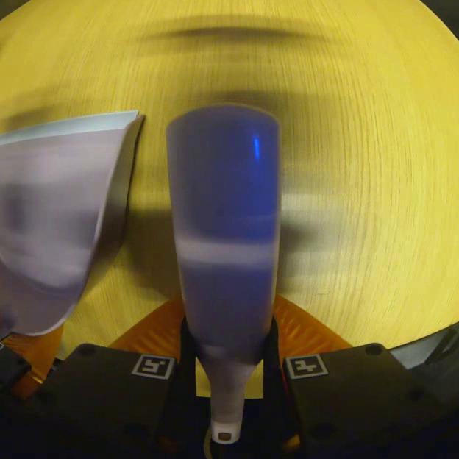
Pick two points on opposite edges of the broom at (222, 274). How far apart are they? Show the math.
True span ≈ 3.5 cm
Opposite edges: (180, 275), (276, 274)
Apparent span = √((276 − 180)² + (275 − 274)²) = 96 px
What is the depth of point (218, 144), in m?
0.066
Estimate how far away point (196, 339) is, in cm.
9.1
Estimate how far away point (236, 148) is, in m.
0.066
